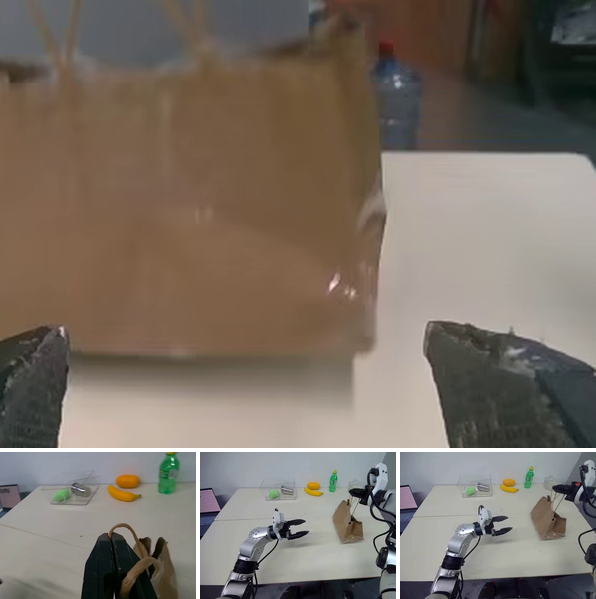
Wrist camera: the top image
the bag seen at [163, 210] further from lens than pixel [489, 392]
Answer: yes
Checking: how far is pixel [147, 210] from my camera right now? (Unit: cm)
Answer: 30.0 cm
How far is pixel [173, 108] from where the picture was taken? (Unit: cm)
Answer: 29.4 cm
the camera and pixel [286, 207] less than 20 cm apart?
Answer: no
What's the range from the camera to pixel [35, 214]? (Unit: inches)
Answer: 11.9 in
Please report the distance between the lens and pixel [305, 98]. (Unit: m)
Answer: 0.293 m
